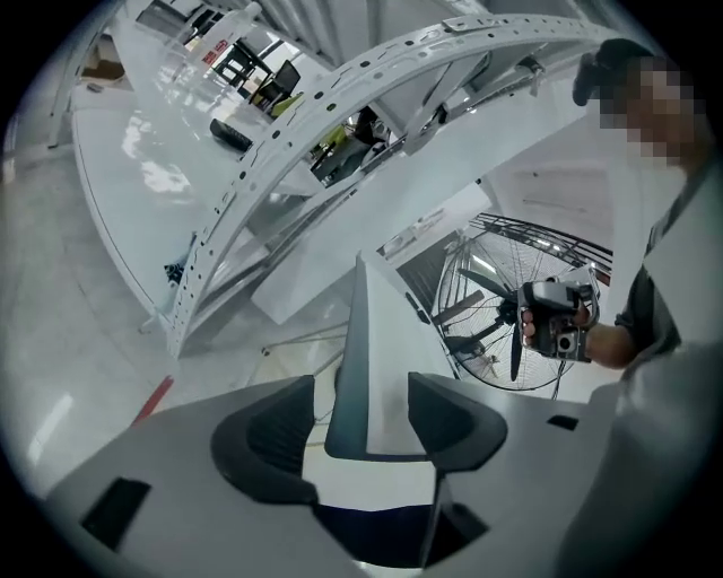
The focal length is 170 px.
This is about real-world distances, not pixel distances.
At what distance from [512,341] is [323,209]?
1016 millimetres

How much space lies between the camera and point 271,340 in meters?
0.74

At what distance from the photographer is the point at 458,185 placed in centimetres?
51.4

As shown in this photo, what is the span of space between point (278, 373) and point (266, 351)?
0.11m

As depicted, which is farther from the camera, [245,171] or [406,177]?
[406,177]

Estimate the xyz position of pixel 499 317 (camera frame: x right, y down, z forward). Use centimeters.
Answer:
(67.2, 12.2, 67.4)

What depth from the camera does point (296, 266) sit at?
0.68 meters

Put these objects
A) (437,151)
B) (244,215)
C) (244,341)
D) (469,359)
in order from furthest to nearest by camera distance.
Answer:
(469,359)
(244,341)
(437,151)
(244,215)

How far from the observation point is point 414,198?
54.6cm

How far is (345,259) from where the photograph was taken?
0.67m

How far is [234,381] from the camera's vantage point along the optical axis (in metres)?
0.51

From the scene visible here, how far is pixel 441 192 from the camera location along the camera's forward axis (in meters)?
0.53

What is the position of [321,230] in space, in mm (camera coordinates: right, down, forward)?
(-139, -231, 614)

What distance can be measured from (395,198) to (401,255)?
7.474 ft

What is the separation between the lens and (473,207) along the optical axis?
7.843ft

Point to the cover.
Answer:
(382, 351)

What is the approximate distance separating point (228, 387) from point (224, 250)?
572 millimetres

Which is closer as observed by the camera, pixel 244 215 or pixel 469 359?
pixel 244 215
